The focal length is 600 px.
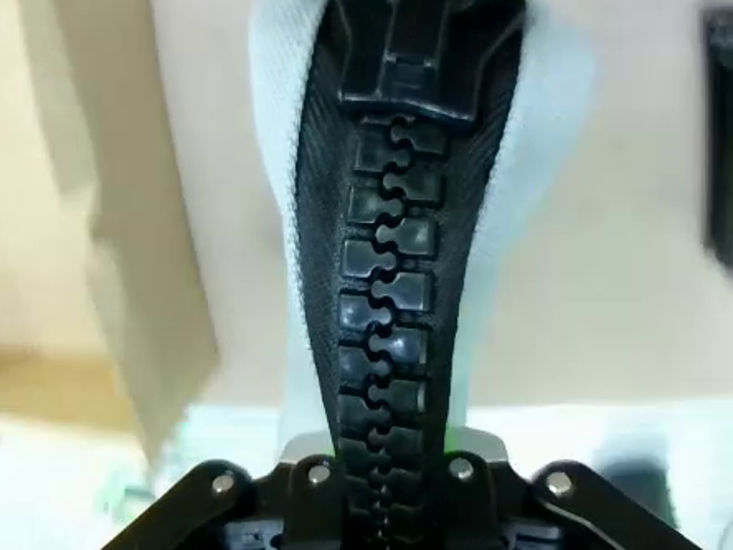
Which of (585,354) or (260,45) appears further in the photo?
(585,354)

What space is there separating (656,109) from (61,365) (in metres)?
0.352

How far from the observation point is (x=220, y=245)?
0.955 ft

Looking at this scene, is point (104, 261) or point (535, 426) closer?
point (104, 261)

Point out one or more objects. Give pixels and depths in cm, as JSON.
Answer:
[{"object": "pencil case", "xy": [408, 172], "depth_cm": 8.6}]

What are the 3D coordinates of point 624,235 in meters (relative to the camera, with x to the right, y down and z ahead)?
(0.117, -0.017, 0.255)

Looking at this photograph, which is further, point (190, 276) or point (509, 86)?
point (190, 276)

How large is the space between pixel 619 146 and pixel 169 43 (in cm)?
20.3

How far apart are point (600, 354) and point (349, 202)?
0.237m

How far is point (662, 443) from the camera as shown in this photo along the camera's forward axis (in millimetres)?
472

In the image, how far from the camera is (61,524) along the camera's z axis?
0.486 metres

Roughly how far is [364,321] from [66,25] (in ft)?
0.533

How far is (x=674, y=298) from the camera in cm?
26.5

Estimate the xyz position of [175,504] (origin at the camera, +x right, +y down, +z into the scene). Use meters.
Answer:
(-0.034, 0.041, 0.099)

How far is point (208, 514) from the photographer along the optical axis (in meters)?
0.097

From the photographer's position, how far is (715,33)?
0.651 feet

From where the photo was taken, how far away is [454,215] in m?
0.088

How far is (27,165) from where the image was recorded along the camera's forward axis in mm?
287
